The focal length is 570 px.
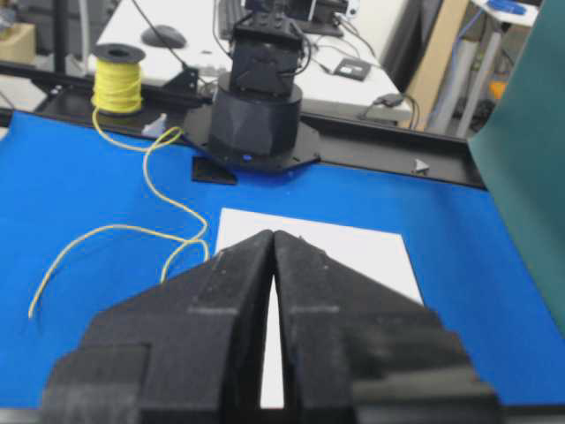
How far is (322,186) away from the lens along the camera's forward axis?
76.2cm

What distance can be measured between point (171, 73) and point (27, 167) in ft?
1.42

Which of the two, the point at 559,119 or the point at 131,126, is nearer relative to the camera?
the point at 559,119

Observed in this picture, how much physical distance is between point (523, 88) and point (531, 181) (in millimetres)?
124

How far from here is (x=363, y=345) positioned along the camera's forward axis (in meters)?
0.07

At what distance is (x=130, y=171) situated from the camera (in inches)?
27.70

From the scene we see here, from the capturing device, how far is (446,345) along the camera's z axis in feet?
0.24

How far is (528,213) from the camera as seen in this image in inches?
26.80

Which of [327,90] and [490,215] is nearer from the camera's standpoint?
[490,215]

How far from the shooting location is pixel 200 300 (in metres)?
0.09

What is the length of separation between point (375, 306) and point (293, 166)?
2.216 feet

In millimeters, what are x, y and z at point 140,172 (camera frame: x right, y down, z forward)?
(-170, -59, 706)

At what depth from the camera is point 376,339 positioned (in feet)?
0.25

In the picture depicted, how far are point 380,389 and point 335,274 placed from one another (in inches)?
1.41

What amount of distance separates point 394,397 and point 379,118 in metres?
1.12

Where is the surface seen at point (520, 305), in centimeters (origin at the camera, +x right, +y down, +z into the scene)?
(26.1, 9.2, 62.0)

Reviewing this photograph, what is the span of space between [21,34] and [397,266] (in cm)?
265.3

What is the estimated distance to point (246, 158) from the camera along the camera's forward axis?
0.73 metres

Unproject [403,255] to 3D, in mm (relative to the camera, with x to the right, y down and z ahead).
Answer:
(143, 40, 657)

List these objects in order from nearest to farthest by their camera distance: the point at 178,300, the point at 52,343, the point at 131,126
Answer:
the point at 178,300 < the point at 52,343 < the point at 131,126

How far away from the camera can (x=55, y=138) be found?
740 mm

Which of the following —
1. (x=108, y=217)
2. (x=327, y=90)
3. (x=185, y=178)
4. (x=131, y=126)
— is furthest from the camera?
(x=327, y=90)

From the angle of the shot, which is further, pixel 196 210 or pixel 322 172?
pixel 322 172
